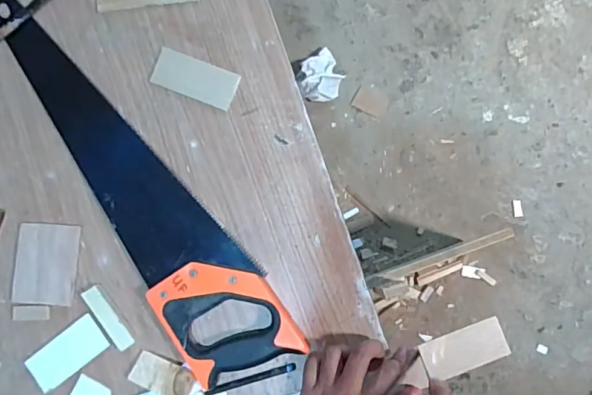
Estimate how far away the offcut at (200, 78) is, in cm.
53.9
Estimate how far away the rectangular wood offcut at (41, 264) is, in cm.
53.2
